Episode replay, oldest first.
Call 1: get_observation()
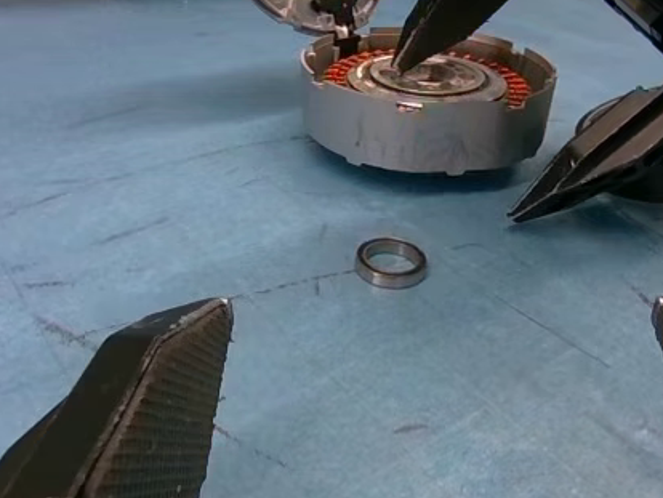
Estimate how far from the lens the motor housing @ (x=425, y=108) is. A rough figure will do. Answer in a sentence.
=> From the lens, the motor housing @ (x=425, y=108) is about 20 centimeters away.
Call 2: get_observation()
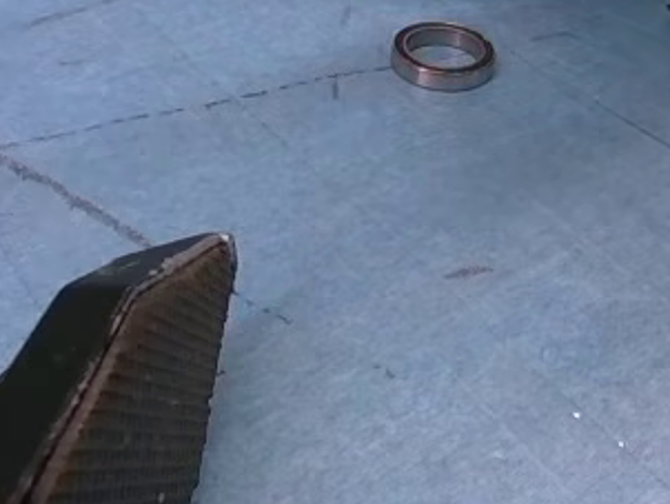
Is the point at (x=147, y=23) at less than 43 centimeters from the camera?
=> Yes.
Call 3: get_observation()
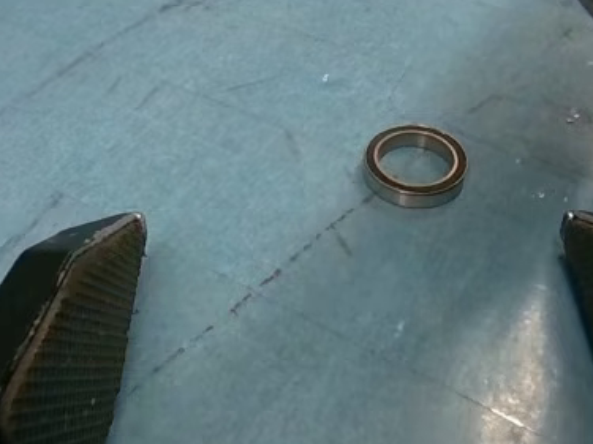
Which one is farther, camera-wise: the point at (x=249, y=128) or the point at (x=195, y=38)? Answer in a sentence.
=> Measured from the camera, the farther of the point at (x=249, y=128) and the point at (x=195, y=38) is the point at (x=195, y=38).
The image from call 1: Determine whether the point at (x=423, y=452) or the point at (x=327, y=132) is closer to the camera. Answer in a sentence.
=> Between the point at (x=423, y=452) and the point at (x=327, y=132), the one more in the foreground is the point at (x=423, y=452).
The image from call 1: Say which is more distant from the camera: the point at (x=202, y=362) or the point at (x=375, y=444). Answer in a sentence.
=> As for the point at (x=202, y=362) and the point at (x=375, y=444), the farther away is the point at (x=375, y=444).
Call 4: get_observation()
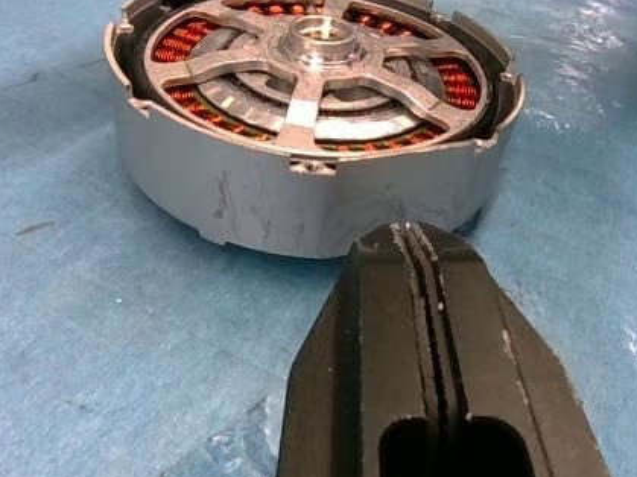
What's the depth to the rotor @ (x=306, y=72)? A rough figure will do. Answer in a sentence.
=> Measured from the camera, the rotor @ (x=306, y=72) is 13 centimeters away.
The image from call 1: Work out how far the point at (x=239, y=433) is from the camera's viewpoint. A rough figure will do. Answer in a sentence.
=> As far as I can tell, the point at (x=239, y=433) is 13 centimeters from the camera.
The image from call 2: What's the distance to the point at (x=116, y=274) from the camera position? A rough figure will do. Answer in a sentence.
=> The z-distance from the camera to the point at (x=116, y=274) is 9 centimeters.
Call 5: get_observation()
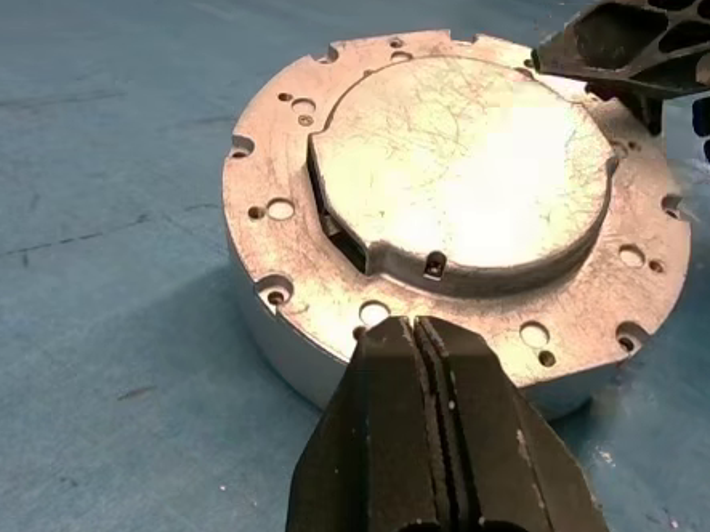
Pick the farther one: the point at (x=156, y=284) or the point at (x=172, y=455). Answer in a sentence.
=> Of the pair the point at (x=156, y=284) and the point at (x=172, y=455), the one farther out is the point at (x=156, y=284).
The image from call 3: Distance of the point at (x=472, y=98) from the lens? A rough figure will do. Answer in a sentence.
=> The picture puts the point at (x=472, y=98) at a depth of 14 centimeters.
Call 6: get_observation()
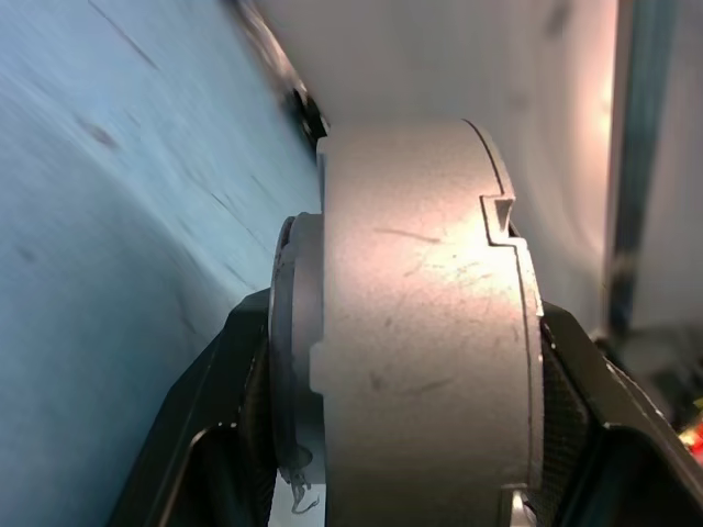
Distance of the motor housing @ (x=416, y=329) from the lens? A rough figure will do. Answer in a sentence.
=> From where the picture was taken, the motor housing @ (x=416, y=329) is about 6 centimeters away.
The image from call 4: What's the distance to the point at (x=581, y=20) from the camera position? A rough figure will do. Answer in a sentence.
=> Measured from the camera, the point at (x=581, y=20) is 27 centimeters away.
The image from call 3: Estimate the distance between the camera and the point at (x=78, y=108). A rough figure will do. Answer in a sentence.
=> The depth of the point at (x=78, y=108) is 15 centimeters.
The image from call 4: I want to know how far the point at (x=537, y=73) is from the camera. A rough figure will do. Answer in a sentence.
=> In camera coordinates, the point at (x=537, y=73) has a depth of 22 centimeters.
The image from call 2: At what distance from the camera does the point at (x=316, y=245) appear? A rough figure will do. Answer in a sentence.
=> The camera depth at the point at (x=316, y=245) is 13 centimeters.
